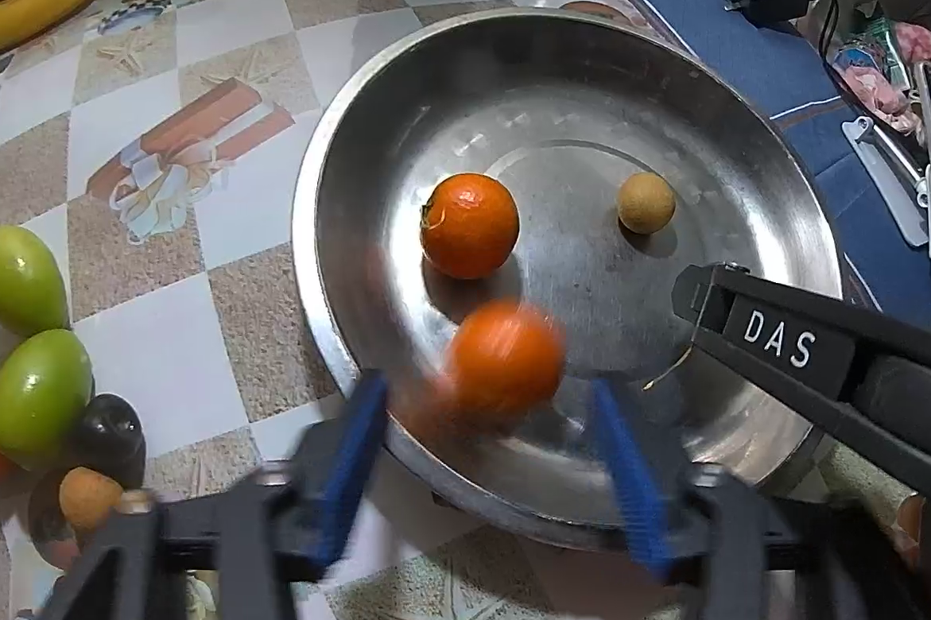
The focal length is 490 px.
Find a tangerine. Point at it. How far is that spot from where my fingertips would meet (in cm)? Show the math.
Where the fingertips would meet: pixel (484, 378), depth: about 13.1 cm
Tangerine: pixel (470, 224), depth: about 15.9 cm
Ahead = object depth - fingertip depth = 15.9 - 13.1 = 2.8 cm
Right of the fingertips: about -0.5 cm
Down from the fingertips: about -4.4 cm
Straight-line distance = sqrt(ahead^2 + right^2 + down^2) = sqrt(2.8^2 + (-0.5)^2 + (-4.4)^2) = 5.2 cm
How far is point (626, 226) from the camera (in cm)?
20.6
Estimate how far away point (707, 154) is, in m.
0.239
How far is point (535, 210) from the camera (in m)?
0.208
